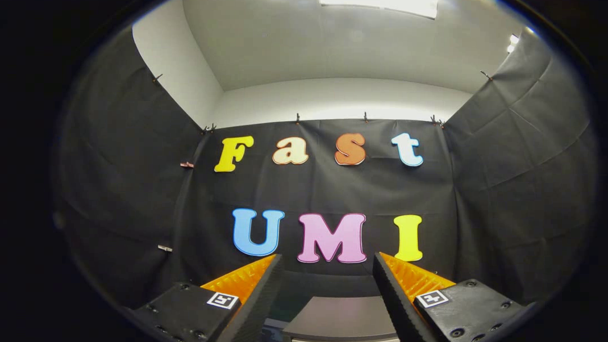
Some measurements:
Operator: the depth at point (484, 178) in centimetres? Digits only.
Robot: 61.9
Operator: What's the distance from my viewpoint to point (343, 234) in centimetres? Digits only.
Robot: 88.0
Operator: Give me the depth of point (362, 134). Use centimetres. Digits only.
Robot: 121.8
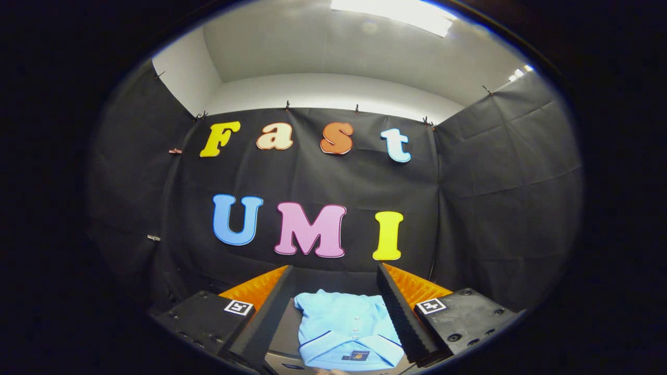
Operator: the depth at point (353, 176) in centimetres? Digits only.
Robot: 92.8
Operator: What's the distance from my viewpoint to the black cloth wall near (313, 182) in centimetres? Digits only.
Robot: 90.2
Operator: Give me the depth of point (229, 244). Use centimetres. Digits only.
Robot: 74.8
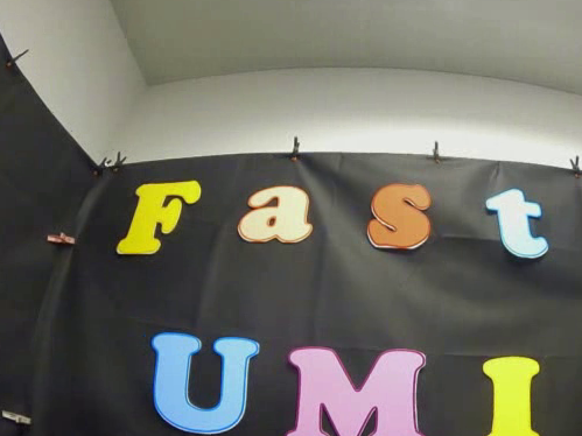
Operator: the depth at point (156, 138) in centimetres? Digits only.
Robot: 225.7
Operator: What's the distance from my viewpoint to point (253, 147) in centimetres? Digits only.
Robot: 156.1
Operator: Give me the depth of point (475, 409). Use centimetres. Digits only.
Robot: 72.8
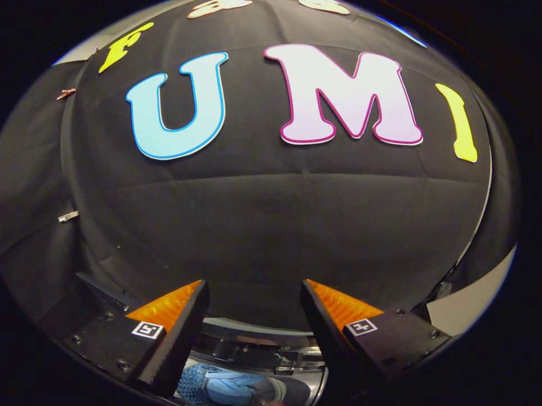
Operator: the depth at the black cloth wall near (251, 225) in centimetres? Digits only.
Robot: 43.1
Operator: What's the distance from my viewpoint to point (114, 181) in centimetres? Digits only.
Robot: 44.0
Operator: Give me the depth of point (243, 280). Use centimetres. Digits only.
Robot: 49.6
